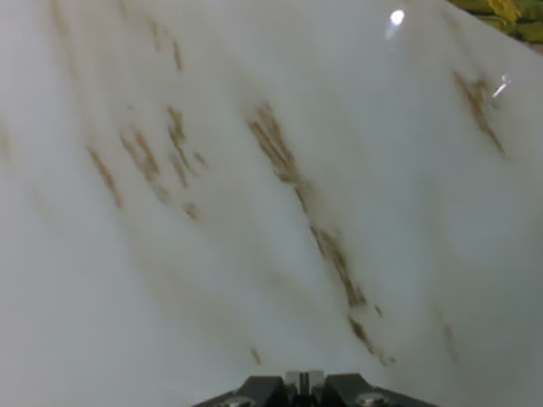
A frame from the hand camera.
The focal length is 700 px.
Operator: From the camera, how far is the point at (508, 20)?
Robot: 32.1cm.
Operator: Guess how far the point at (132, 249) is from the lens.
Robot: 31.9cm.
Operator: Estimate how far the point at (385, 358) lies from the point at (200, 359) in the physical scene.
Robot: 8.3cm.
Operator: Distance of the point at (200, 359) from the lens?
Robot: 31.5cm.
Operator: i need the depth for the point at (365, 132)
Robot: 31.9cm.
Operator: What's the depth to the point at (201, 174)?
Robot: 32.1cm.
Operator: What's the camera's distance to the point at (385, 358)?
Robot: 31.1cm.
